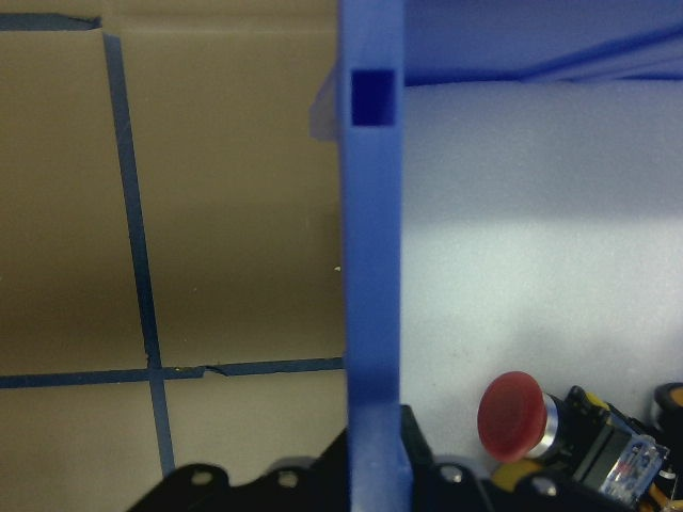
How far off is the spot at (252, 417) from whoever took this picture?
Roughly 38.0 centimetres.
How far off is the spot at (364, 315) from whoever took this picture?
Roughly 10.7 centimetres.
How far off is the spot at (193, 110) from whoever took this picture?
Roughly 32.0 centimetres.
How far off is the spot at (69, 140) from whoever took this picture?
Roughly 31.7 centimetres.
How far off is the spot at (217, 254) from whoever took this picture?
Roughly 34.5 centimetres.
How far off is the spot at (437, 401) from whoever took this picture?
Roughly 30.2 centimetres.
